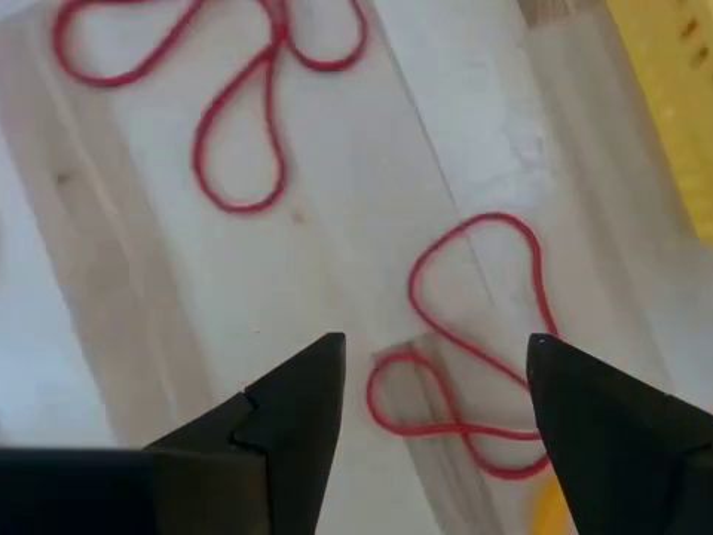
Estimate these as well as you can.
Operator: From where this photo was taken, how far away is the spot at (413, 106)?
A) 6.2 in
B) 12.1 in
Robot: A
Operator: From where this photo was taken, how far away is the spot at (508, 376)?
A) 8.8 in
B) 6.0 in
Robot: B
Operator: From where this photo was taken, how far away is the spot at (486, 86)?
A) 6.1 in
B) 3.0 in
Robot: A
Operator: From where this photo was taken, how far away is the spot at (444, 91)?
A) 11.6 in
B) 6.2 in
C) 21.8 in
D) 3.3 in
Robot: B
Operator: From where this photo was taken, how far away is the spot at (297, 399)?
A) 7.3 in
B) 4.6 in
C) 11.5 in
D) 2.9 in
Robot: D
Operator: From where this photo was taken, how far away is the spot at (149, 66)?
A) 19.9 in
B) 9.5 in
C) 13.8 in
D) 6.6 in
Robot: D
